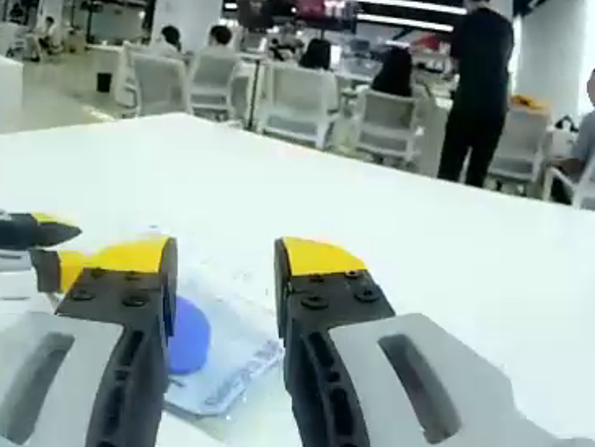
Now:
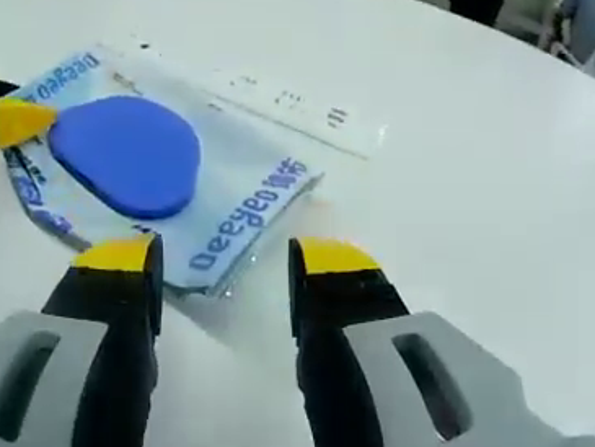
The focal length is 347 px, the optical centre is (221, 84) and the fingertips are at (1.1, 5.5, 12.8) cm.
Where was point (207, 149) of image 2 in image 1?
[215, 329]
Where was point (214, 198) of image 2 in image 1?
[220, 363]
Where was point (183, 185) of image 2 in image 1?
[197, 355]
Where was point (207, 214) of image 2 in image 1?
[215, 373]
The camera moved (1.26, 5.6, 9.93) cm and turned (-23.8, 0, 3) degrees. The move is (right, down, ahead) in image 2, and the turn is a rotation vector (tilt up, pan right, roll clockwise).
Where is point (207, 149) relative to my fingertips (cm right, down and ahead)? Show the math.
Same point in image 1: (215, 329)
Lens distortion: too large to triangulate
Depth ≈ 21.0 cm
Right of the camera = (x - centre x) · depth / focal length = (207 - 221) · 21.0 / 347 = -0.8 cm
Down from the camera = (y - centre y) · depth / focal length = (149 - 84) · 21.0 / 347 = 3.9 cm
Offset = (right, down, depth) - fingertips = (-0.8, 3.9, 21.0) - (1.1, 5.5, 12.8) = (-1.9, -1.6, 8.2) cm
Between the fingers? no
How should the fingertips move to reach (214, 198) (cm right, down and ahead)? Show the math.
Same point in image 1: (220, 363)
Lens distortion: too large to triangulate
Depth ≈ 17.7 cm
Right of the camera ≈ -0.4 cm
Down from the camera ≈ 6.0 cm
Offset = (right, down, depth) - fingertips = (-0.4, 6.0, 17.7) - (1.1, 5.5, 12.8) = (-1.5, 0.5, 4.9) cm
Between the fingers? no
